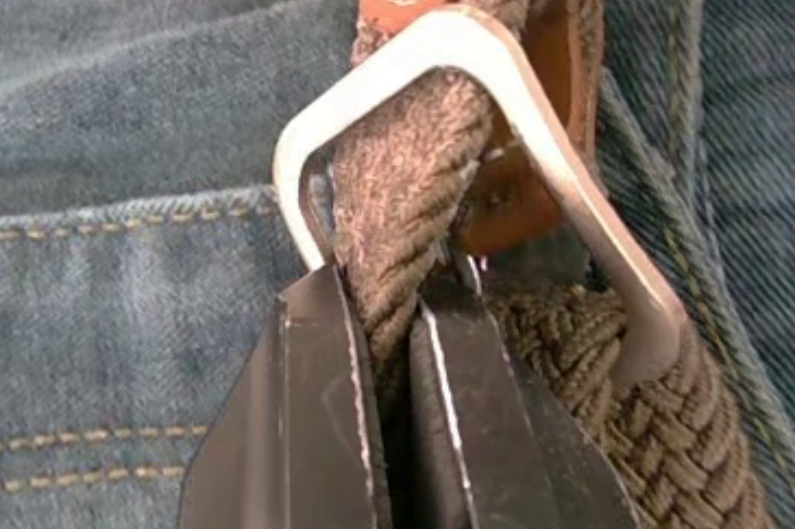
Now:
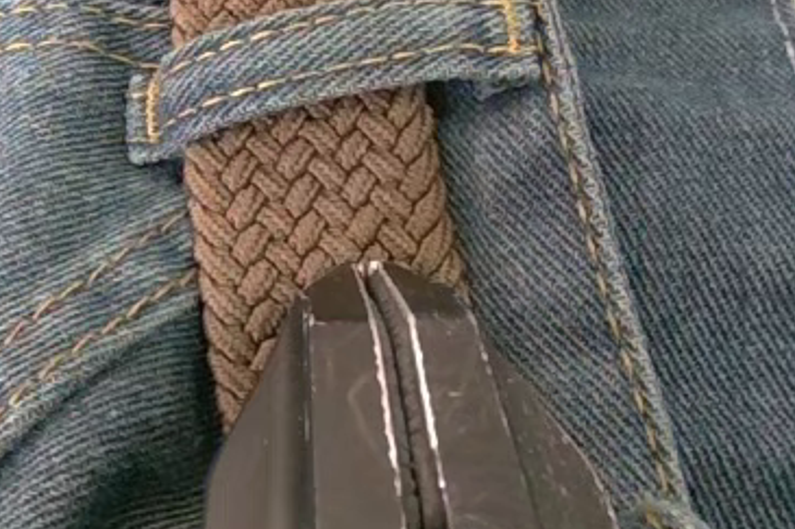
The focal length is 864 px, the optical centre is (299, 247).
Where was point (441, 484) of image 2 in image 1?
on the gripper
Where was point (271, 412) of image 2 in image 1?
on the gripper
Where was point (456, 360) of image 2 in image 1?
on the gripper
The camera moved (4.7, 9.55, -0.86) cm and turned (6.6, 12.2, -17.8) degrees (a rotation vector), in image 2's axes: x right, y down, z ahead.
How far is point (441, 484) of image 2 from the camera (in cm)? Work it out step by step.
In image 1: it moves with the camera, so can't triangulate
Depth by eye ~ 6.1 cm
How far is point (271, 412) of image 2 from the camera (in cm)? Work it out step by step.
In image 1: it moves with the camera, so can't triangulate
Depth by eye ~ 6.8 cm
